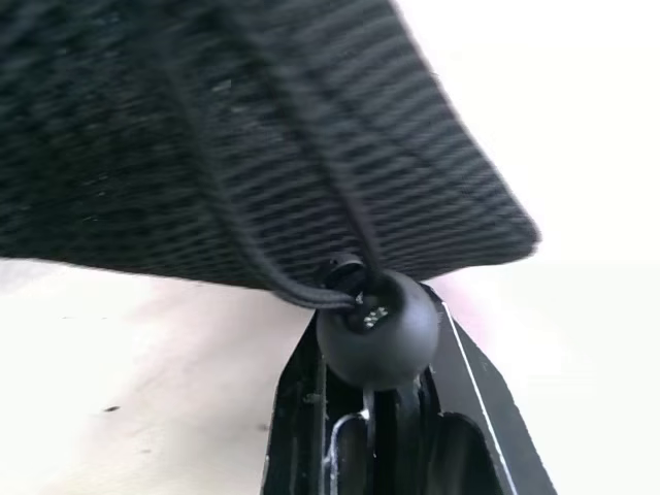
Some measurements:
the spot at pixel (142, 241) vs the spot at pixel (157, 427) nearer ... the spot at pixel (142, 241)
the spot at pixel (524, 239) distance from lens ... 8.0 cm
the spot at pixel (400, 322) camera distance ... 6.0 cm
